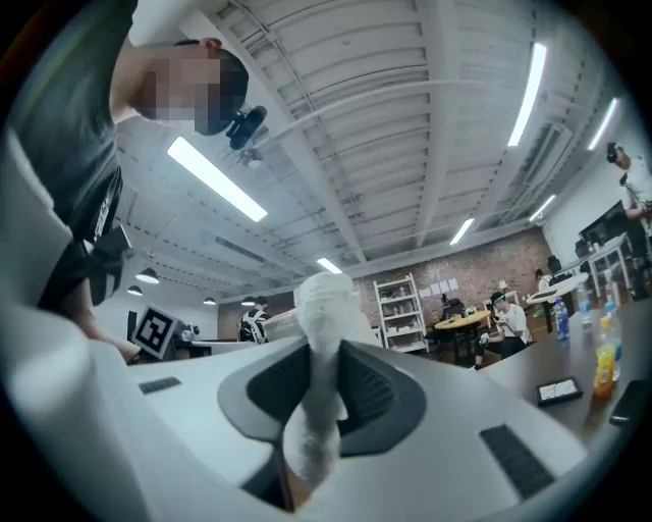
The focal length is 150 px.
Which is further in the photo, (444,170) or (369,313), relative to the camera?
(369,313)

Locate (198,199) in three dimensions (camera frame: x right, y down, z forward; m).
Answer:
(-2.019, -0.929, 1.938)

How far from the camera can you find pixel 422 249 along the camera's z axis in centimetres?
392.7

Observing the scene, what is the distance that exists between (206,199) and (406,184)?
3.262m

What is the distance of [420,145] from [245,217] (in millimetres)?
2985

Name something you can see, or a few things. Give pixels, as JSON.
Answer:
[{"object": "cloth", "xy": [320, 377]}]

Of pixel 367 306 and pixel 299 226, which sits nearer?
pixel 299 226

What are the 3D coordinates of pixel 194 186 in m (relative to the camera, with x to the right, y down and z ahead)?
(-1.908, -1.044, 1.706)

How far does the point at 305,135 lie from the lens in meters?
1.443

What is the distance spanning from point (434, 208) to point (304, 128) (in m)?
2.473

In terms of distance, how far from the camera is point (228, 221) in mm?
2549

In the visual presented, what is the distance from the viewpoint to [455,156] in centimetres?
169.3

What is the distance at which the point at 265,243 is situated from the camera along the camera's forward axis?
3.400 metres

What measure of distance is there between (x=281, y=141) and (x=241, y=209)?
848 mm

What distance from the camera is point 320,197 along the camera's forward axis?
1.925 metres

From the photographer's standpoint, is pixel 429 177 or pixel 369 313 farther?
pixel 369 313

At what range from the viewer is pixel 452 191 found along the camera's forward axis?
2.414 metres

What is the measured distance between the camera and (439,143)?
1.327 metres
